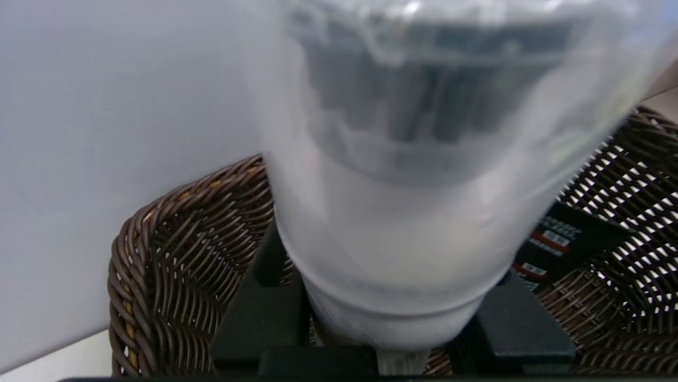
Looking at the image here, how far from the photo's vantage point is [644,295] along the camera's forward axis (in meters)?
0.211

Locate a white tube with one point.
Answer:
(391, 211)

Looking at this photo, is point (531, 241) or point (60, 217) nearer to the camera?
point (531, 241)

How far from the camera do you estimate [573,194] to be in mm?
243

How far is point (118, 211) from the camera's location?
175mm

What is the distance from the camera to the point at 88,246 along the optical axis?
0.603 ft

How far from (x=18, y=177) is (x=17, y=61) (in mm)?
53

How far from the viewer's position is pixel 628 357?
0.180 m

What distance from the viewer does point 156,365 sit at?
0.130 metres

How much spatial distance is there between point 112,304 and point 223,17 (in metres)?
0.126

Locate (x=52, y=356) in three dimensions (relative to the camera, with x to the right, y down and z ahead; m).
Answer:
(-0.202, 0.115, 0.238)

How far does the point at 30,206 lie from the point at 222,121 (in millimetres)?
94

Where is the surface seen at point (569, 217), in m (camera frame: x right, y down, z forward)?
(0.081, 0.009, 0.118)

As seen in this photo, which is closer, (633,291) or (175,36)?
(175,36)

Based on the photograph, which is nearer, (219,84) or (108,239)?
(219,84)

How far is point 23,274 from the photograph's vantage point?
0.180 m

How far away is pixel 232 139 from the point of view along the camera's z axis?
17.5cm
